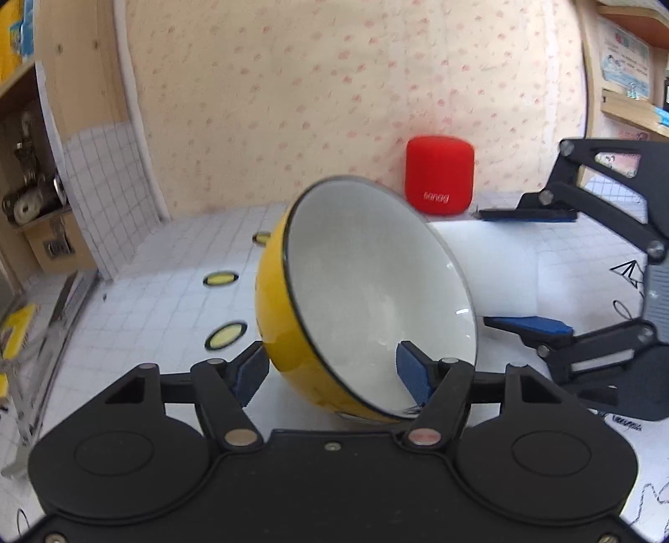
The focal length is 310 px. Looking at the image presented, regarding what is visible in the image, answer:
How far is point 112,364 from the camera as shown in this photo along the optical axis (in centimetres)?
18.1

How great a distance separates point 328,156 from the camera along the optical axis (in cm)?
34.5

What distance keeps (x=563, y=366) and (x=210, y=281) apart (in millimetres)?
263

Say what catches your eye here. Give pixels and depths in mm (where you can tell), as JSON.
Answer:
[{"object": "yellow bowl", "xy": [368, 292]}, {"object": "red cylinder speaker", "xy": [439, 179], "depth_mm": 293}, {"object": "sponge", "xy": [509, 271], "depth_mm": 153}]

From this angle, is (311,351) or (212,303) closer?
(311,351)

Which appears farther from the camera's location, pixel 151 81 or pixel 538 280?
pixel 151 81

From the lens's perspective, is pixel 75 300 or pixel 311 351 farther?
pixel 75 300

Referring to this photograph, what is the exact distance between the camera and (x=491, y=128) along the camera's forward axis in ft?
1.04

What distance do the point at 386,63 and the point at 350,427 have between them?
336mm

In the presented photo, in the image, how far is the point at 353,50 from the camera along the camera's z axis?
26.7cm

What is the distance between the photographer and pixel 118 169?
0.28 metres

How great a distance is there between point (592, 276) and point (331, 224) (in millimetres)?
253

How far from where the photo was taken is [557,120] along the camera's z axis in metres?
0.29

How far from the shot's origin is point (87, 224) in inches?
9.18

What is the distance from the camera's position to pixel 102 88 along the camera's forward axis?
22.7 centimetres

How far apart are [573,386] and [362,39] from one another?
0.35 meters

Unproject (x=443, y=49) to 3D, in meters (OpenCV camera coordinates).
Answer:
(0.123, -0.247, 0.261)

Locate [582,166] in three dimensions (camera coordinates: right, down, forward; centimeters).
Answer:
(11.4, -4.9, 10.1)
